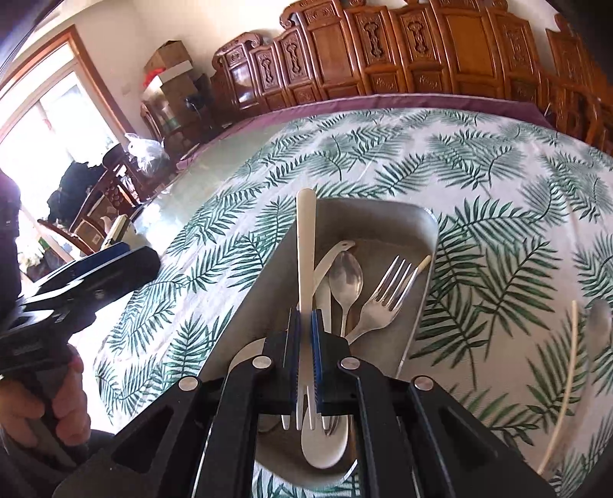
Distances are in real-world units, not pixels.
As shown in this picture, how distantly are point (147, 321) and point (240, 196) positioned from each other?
0.867 ft

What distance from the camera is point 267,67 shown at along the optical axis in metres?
1.10

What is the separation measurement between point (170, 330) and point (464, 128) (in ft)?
1.88

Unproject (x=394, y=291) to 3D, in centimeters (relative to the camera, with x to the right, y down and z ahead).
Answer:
(7.3, 2.7, 18.2)

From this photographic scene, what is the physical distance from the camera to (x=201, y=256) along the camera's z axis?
0.33 meters

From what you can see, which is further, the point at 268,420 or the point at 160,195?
the point at 160,195

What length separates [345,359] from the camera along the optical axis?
8.0cm

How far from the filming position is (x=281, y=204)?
0.34 metres

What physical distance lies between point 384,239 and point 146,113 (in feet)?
6.70

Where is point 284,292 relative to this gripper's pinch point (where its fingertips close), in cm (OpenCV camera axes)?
(-1.9, -0.7, 7.6)

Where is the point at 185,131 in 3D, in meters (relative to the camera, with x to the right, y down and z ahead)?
(-0.879, -0.937, 1.391)

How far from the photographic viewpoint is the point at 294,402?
0.219 feet

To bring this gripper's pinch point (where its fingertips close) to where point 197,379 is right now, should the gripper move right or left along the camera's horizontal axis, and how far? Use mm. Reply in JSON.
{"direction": "left", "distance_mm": 38}

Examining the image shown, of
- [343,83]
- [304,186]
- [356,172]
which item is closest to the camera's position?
[356,172]

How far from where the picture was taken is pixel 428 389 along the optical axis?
0.06m

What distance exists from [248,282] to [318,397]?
0.20m

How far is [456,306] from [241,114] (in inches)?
70.61

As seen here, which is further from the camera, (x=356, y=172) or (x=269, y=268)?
(x=356, y=172)

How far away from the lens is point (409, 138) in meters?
0.34

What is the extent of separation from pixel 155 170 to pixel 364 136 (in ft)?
5.36

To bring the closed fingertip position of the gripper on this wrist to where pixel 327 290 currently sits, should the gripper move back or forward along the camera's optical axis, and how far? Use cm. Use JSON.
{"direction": "forward", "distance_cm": 6.4}

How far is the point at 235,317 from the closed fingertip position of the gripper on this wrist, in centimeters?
6.4

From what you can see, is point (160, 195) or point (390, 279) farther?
point (160, 195)

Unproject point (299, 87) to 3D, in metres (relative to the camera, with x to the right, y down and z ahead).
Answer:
(-0.036, -0.994, 1.107)

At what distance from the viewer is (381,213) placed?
193 millimetres

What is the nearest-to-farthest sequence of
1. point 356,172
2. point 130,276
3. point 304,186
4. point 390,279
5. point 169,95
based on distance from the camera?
point 130,276, point 390,279, point 356,172, point 304,186, point 169,95

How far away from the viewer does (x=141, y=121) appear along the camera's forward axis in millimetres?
1395
